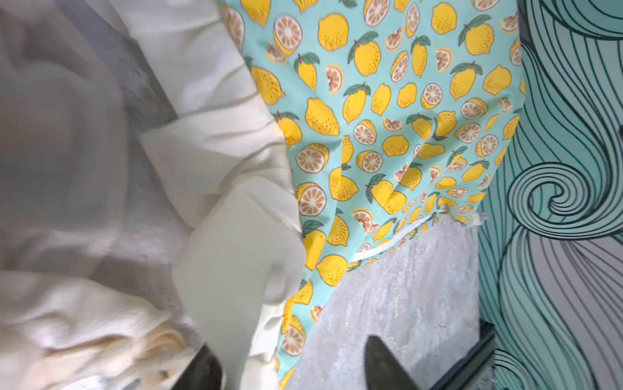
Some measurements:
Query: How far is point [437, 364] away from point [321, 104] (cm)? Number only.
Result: 39.7
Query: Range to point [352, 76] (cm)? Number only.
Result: 18.0
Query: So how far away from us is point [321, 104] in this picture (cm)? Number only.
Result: 16.6
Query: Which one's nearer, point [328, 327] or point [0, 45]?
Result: point [0, 45]
